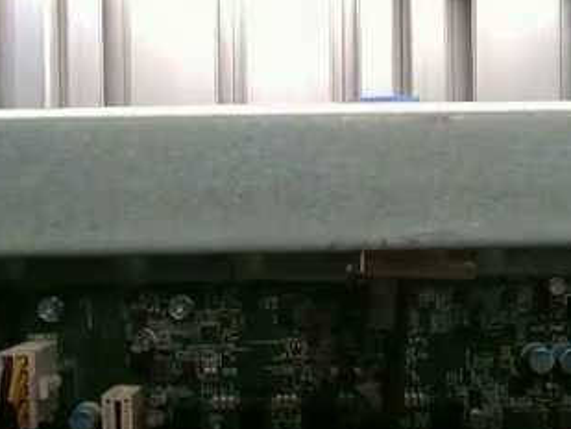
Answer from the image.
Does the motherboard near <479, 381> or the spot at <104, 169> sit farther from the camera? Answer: motherboard near <479, 381>
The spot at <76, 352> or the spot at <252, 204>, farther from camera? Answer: spot at <76, 352>
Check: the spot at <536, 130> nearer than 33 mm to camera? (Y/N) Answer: N
